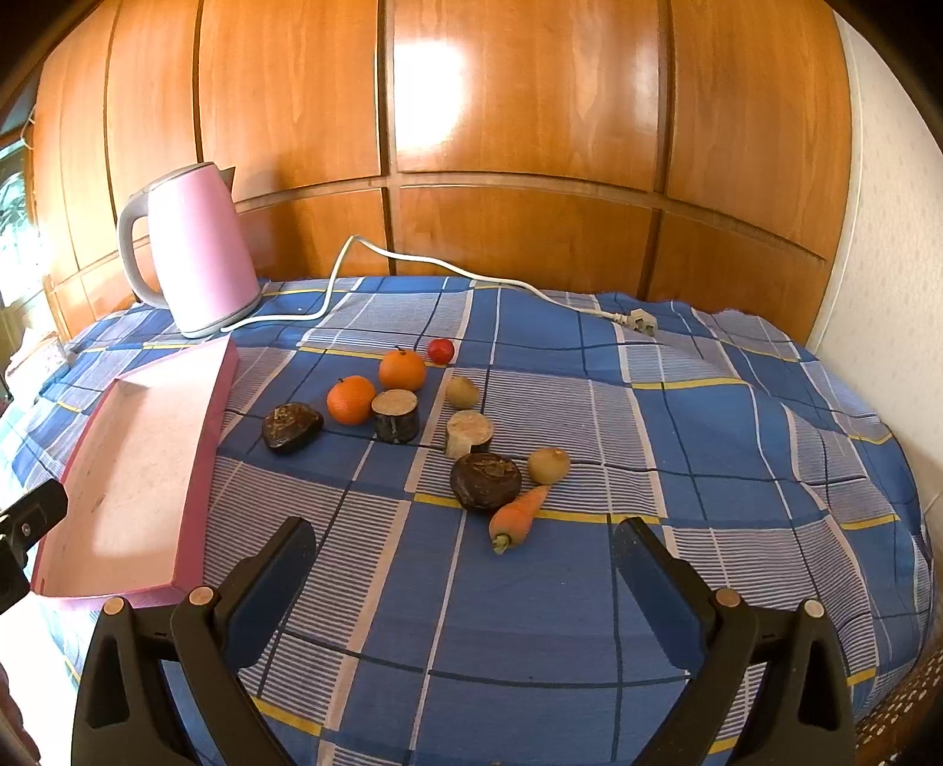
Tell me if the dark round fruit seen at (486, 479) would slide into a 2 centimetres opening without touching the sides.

no

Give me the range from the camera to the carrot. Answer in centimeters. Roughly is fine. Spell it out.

nineteen centimetres

